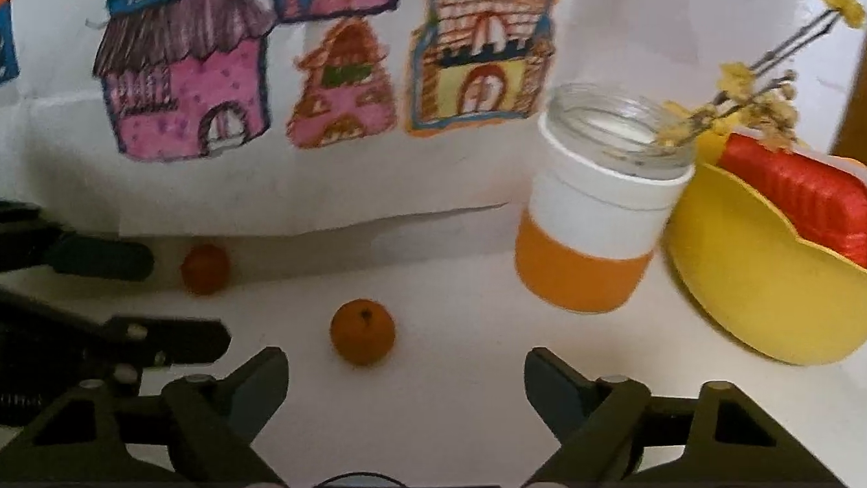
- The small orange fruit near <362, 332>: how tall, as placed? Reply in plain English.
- The small orange fruit near <362, 332> rises 2.2 centimeters from the table.
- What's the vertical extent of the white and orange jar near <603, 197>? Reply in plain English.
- The white and orange jar near <603, 197> rises 10.4 centimeters from the table.
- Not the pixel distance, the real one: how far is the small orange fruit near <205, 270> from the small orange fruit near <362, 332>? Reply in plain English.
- The distance of the small orange fruit near <205, 270> from the small orange fruit near <362, 332> is about 8.7 centimeters.
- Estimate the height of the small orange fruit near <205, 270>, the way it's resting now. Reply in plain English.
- The small orange fruit near <205, 270> rises 2.4 centimeters from the table.
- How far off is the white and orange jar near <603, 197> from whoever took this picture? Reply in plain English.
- The range from the camera to the white and orange jar near <603, 197> is 20.8 centimeters.
